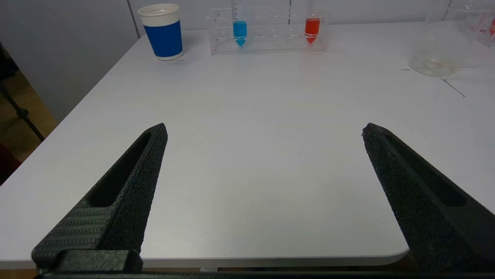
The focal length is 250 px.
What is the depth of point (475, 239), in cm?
6.3
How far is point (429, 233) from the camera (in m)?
0.08
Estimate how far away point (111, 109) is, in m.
0.39
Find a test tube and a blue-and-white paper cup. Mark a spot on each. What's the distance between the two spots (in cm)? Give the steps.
Test tube: pixel (239, 23), depth ~ 50.5 cm
Blue-and-white paper cup: pixel (160, 16), depth ~ 46.1 cm
Difference across the image ~ 14.7 cm
Depth difference = 50.5 - 46.1 = 4.4 cm
Distance = sqrt(difference across the image**2 + depth difference**2) = sqrt(14.7**2 + 4.4**2) = 15.3 cm
